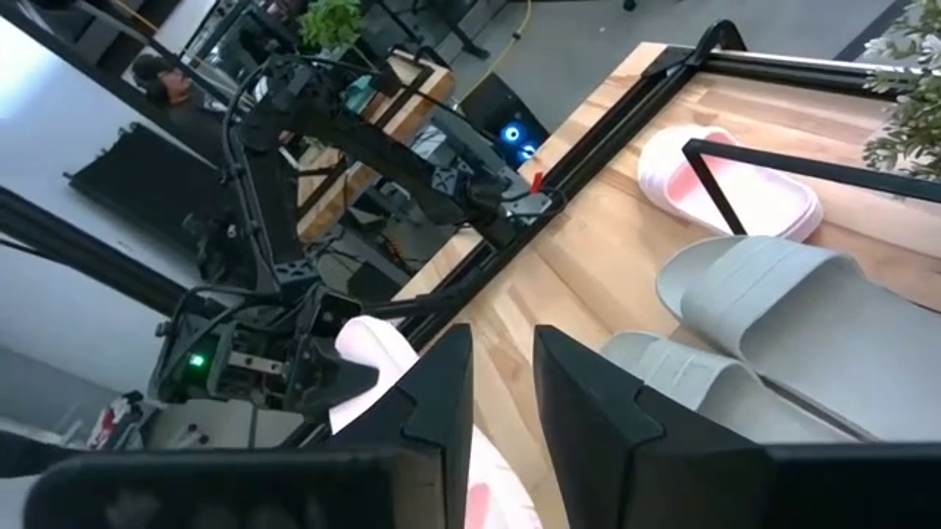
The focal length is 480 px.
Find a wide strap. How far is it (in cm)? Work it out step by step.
Position in the image: (759, 271)
Edges: (699, 331), (805, 245)
Apparent span = √((805 − 699)² + (331 − 245)²) = 136 px
True span ≈ 9.4 cm
Depth = focal length × true span ÷ apparent span = 480 × 9.4 ÷ 136 = 33.2 cm
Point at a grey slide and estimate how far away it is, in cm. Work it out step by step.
Position in the image: (780, 300)
Edges: (782, 385), (854, 262)
Apparent span = √((854 − 782)² + (385 − 262)²) = 143 px
True span ≈ 9.6 cm
Depth = focal length × true span ÷ apparent span = 480 × 9.6 ÷ 143 = 32.2 cm
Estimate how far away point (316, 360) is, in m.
0.359
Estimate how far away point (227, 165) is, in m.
0.532
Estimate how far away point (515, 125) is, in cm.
208.1
